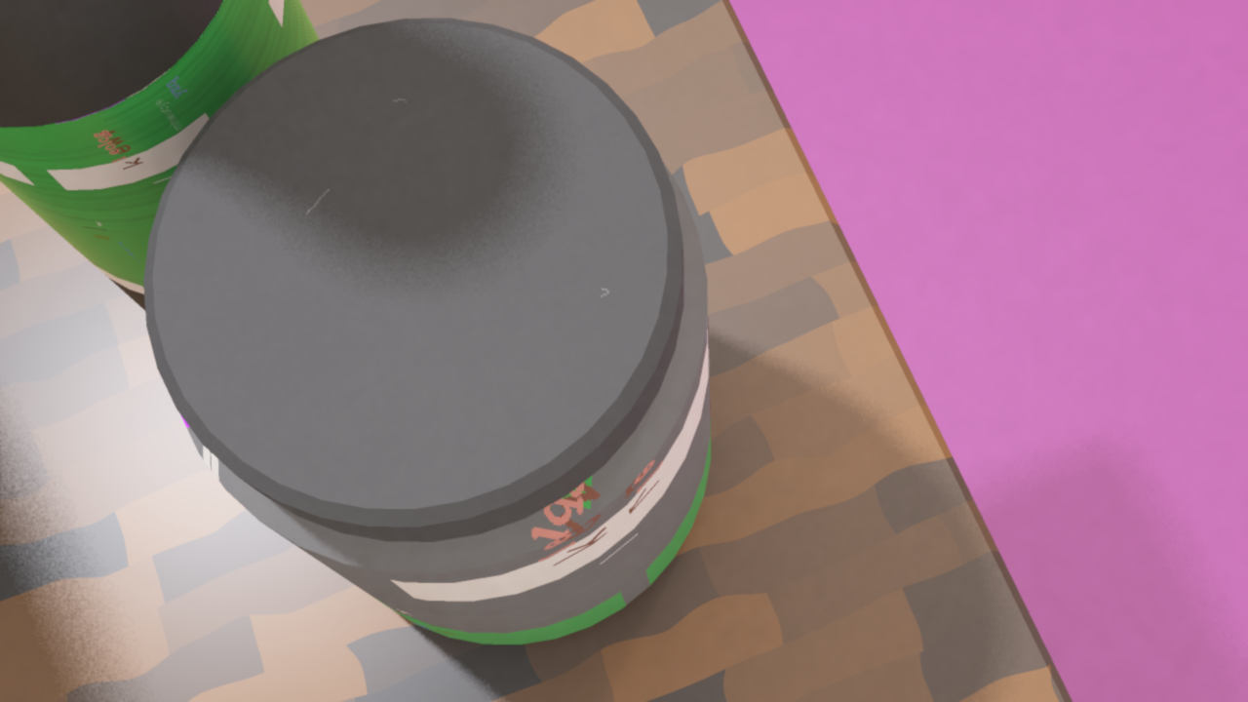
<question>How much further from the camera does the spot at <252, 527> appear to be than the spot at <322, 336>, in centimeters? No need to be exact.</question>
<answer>11cm</answer>
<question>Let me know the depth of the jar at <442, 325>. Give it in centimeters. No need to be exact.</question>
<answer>21cm</answer>
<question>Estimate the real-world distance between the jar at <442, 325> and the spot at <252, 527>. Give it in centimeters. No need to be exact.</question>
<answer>13cm</answer>
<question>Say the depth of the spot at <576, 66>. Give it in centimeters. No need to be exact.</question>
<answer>22cm</answer>
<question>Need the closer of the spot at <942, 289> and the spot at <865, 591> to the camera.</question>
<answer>the spot at <865, 591></answer>
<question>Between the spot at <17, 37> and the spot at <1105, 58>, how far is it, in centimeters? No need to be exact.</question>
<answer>106cm</answer>
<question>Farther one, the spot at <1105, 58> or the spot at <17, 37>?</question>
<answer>the spot at <1105, 58></answer>
